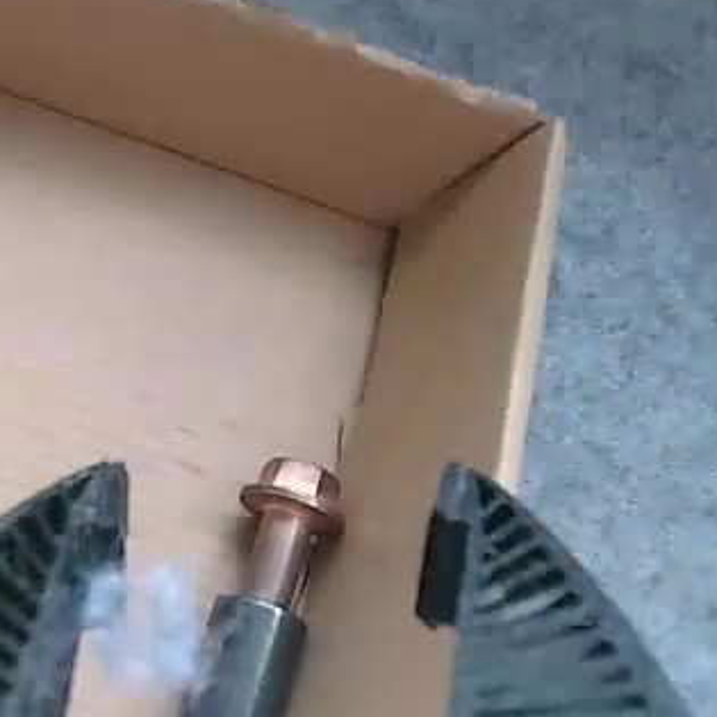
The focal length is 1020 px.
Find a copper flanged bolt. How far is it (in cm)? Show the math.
Position in the image: (297, 504)
Edge pixels: (288, 457), (296, 598)
Span in pixels = sqrt((296 - 288)^2 + (598 - 457)^2) = 141 px
True span ≈ 2.6 cm
Distance from the camera = focal length * true span / span in pixels = 1020 * 2.6 / 141 = 18.8 cm
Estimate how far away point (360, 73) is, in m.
0.21
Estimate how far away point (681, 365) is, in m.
0.23
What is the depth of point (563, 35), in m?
0.28
